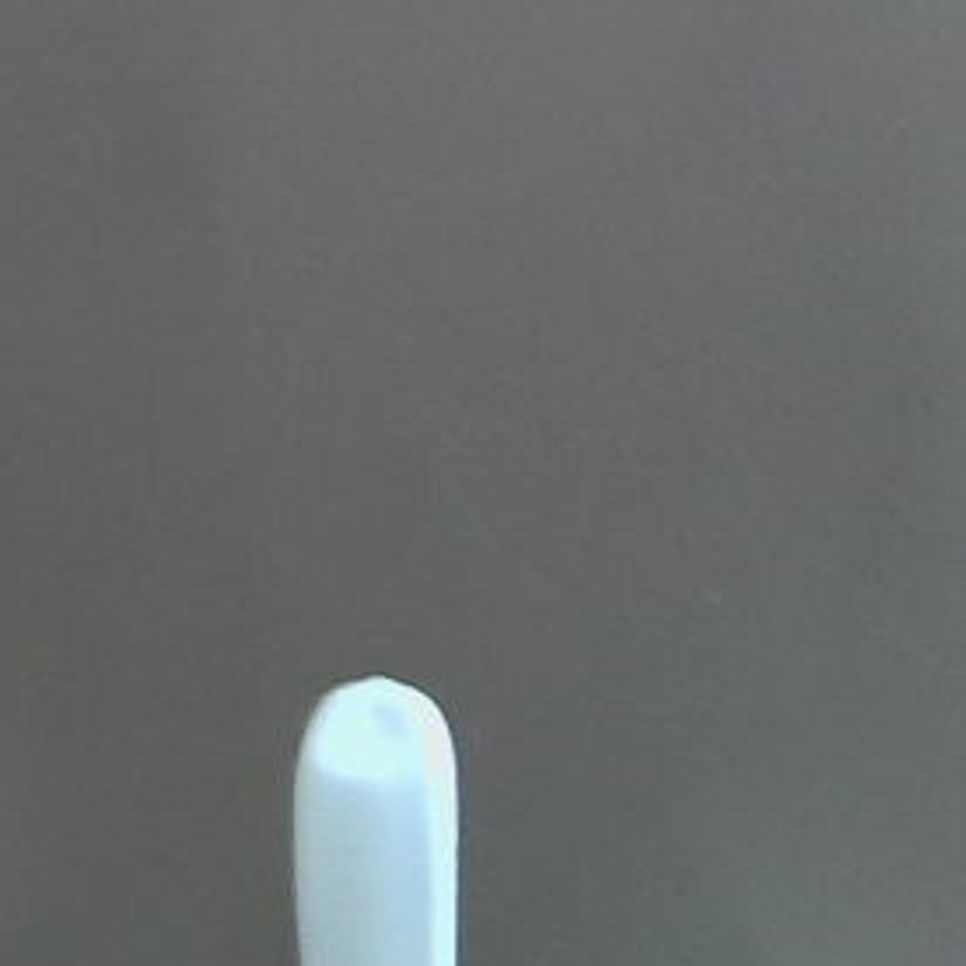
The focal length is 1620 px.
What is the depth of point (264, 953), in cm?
24.4
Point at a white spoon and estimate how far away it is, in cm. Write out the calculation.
Position in the image: (372, 796)
Opposite edges: (299, 899), (453, 899)
Span in the image = 453 − 299 = 154 px
Real span ≈ 2.3 cm
Distance from the camera = focal length × real span / span in the image = 1620 × 2.3 / 154 = 24.2 cm
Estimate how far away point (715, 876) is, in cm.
23.3
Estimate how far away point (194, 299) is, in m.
0.259
